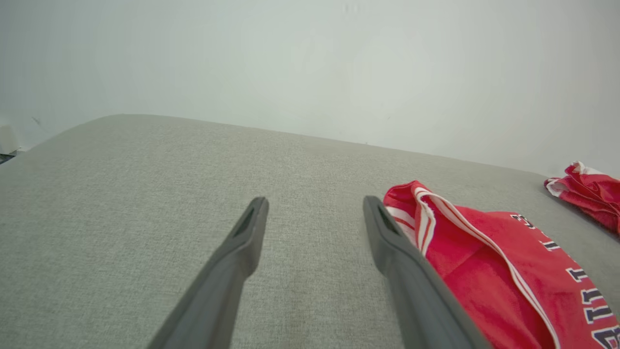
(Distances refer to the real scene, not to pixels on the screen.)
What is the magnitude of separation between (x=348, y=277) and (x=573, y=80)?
1.014 meters

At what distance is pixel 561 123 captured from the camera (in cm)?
78.6

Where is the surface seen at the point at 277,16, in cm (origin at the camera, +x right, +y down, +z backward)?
(-7.5, -35.6, -55.9)

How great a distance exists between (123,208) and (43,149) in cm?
20.9

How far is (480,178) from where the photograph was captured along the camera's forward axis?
0.379 m

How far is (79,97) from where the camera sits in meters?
0.639

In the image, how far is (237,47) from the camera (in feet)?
1.935

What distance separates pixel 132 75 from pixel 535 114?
122.1 cm

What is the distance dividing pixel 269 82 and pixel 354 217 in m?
0.500

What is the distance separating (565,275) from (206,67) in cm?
72.7

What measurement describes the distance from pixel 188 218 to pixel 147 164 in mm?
115

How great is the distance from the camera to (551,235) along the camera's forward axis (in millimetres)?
271

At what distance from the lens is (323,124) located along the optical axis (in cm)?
71.3

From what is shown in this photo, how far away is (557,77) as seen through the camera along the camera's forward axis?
0.694m

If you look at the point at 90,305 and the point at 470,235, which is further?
the point at 470,235

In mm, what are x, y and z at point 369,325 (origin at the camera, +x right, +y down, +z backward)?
(44, 114, -168)

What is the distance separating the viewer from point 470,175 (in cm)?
38.4

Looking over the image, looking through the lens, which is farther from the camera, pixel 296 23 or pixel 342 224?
pixel 296 23

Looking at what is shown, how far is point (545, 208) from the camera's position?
32.7cm

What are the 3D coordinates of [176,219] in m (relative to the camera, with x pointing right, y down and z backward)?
(-0.121, 0.048, -0.215)

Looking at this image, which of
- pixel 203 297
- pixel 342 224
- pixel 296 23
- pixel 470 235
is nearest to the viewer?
pixel 203 297

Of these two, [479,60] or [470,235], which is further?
[479,60]

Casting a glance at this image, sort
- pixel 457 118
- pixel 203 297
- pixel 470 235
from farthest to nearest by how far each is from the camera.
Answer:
1. pixel 457 118
2. pixel 470 235
3. pixel 203 297
